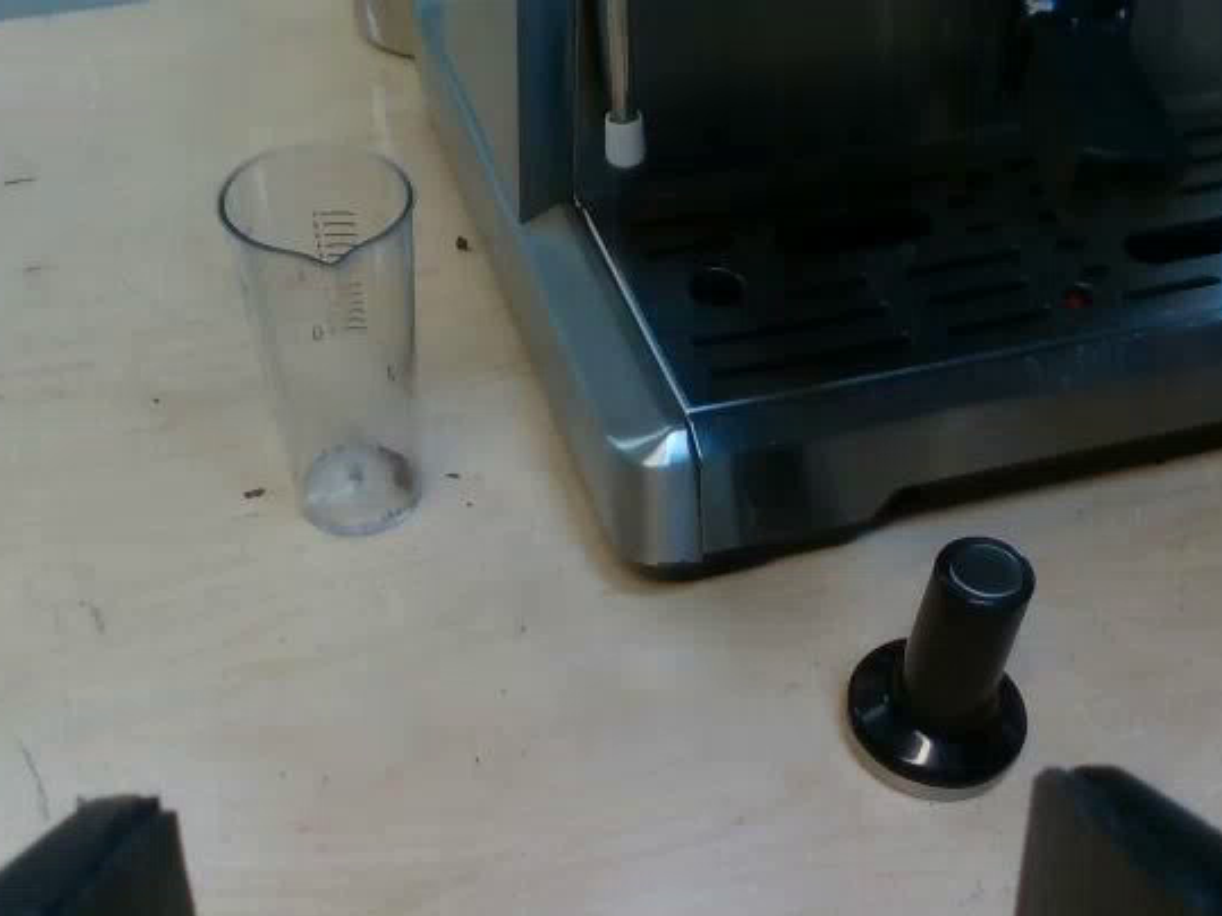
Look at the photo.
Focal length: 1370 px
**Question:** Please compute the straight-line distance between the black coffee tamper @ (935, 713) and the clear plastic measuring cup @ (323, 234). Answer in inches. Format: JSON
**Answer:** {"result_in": 8.6}

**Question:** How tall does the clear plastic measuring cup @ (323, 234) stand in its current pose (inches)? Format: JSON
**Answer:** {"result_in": 4.5}

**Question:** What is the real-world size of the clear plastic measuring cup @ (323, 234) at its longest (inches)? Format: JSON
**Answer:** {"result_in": 4.7}

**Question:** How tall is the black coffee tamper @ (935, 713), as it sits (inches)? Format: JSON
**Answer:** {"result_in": 2.7}

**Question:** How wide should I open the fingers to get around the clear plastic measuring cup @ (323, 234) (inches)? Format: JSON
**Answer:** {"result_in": 1.7}

